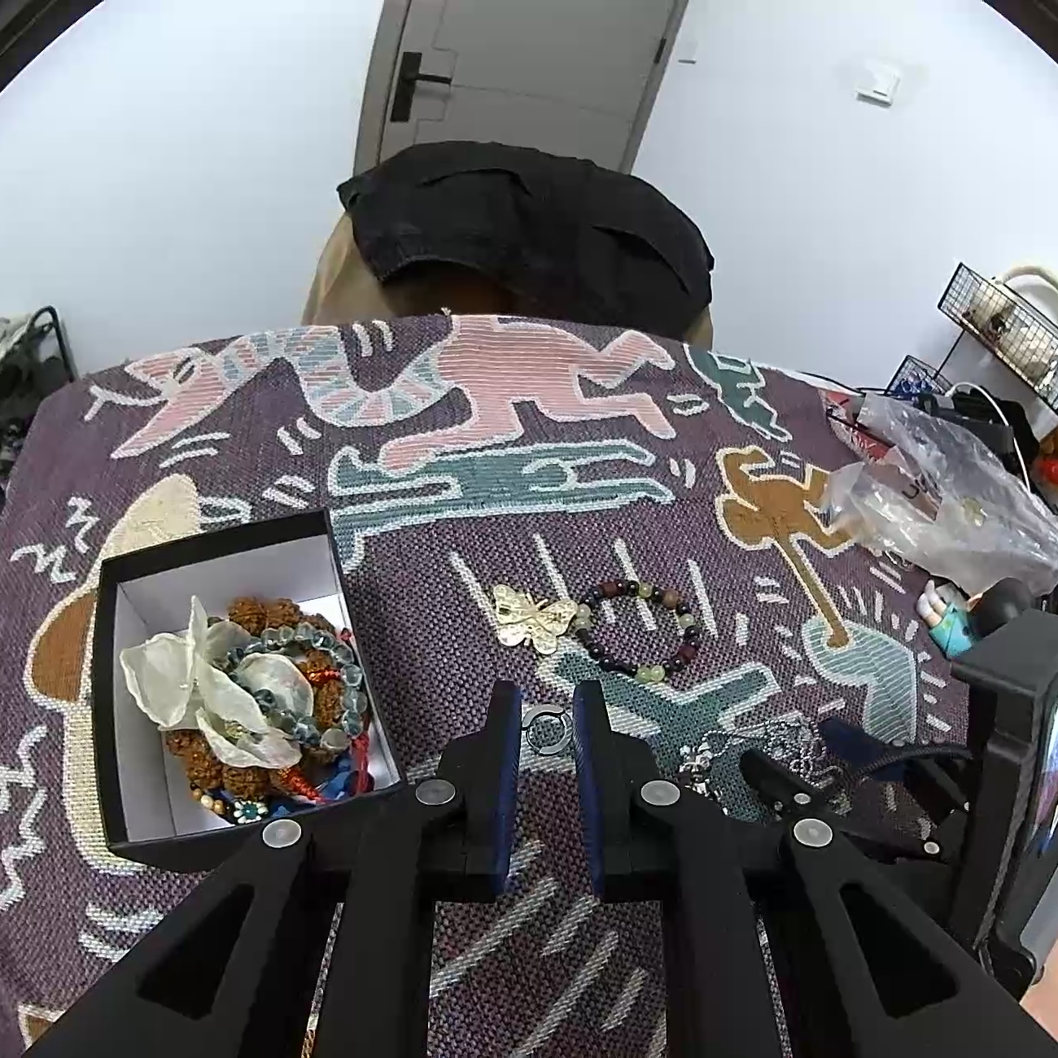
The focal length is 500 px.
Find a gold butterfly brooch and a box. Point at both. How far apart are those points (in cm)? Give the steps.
Gold butterfly brooch: at (522, 618), depth ≈ 23.9 cm
Box: at (152, 817), depth ≈ 12.0 cm
Gap in the image plane ≈ 14.4 cm
Depth gap = 23.9 - 12.0 = 11.9 cm
Total distance = √(gap in the image plane² + depth gap²) = √(14.4² + 11.9²) = 18.7 cm
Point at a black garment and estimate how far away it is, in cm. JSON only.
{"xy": [586, 244], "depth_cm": 50.5}
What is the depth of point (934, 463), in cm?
36.8
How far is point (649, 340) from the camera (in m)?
0.418
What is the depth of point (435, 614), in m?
0.233
